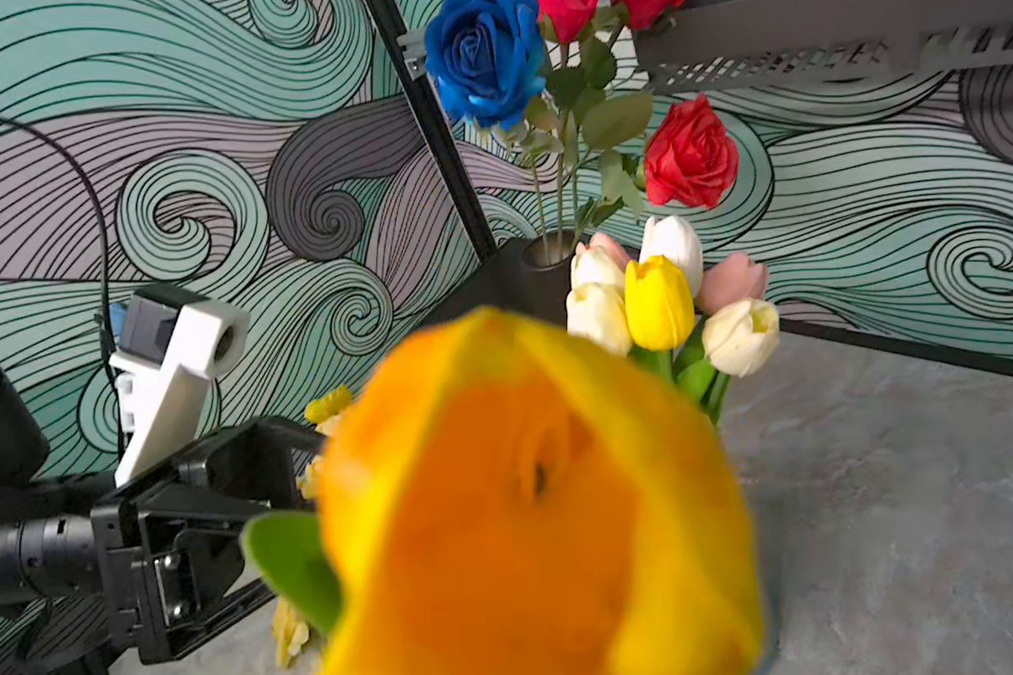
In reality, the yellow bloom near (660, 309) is 3.2 centimetres wide.
